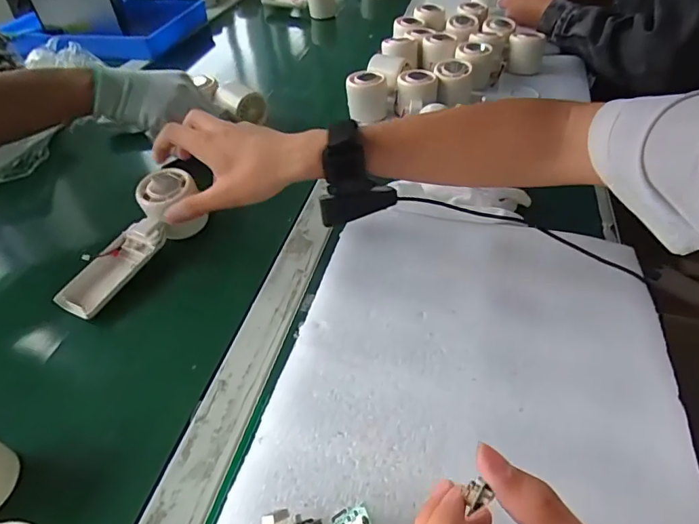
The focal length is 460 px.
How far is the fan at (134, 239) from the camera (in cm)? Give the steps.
Endpoints: (53, 300), (196, 184)
Physical size ≈ 18.4 cm
Size in the image = √((196 - 53)² + (300 - 184)²) = 184 px
Distance = focal length · physical size / size in the image = 460 · 18.4 / 184 = 46.0 cm
